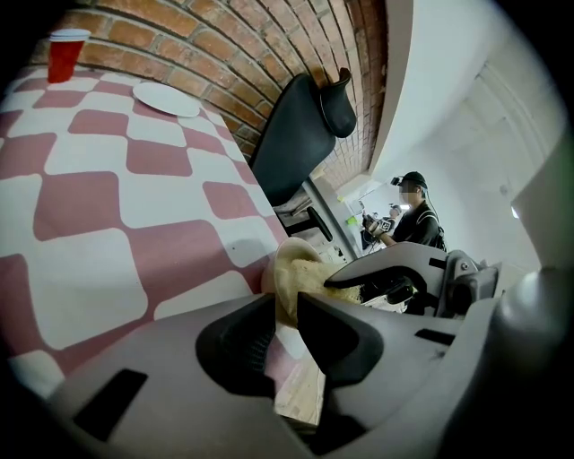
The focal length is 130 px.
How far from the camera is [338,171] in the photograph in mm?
1513

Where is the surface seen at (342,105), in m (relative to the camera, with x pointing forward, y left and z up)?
(0.406, -0.218, 0.481)

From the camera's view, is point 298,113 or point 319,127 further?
point 319,127

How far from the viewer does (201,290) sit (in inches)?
4.07

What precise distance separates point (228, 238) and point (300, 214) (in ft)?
7.65

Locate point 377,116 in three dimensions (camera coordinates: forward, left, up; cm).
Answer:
(72.6, -66.8, 82.5)

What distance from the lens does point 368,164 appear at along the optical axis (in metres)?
1.81

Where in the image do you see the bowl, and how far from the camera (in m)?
(289, 266), 0.143 m

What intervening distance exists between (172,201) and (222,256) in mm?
82

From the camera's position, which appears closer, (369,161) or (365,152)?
(365,152)

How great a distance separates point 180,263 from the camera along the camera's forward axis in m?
0.10

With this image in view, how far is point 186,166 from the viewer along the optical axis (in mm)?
152

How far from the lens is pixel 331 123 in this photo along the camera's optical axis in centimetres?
49.1

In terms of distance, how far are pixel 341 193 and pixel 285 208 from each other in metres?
1.24

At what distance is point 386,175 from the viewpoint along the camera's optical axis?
82.77 inches

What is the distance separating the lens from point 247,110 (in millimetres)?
382

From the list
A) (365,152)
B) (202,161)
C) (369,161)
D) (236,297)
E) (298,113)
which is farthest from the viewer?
(369,161)

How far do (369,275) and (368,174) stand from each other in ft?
8.71
